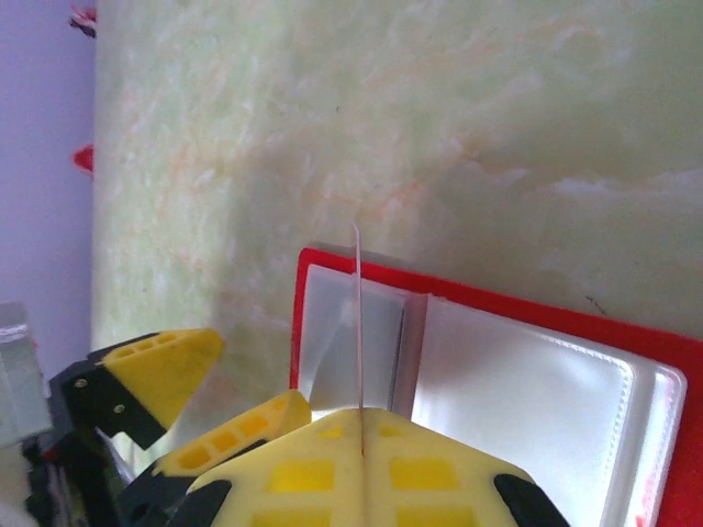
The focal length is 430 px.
**Who is nearer to the camera, point x=677, y=253 or point x=301, y=449?**
point x=301, y=449

**Could you estimate how far point x=651, y=253 is from the camera? Report lengths in centimeters. Round it. Just the number.**
10

**How much distance separates the camera from point x=445, y=480? Report lengths in centimeters. Round it. Just the number.**
7

**please estimate depth for point x=226, y=425
Report lengths in centimeters. Round it. Just the number.**
17

**If you stretched a string from point x=651, y=253 straight to point x=226, y=425, how long would it be? Report lengths in centimeters. Round it. Just the number.**
15

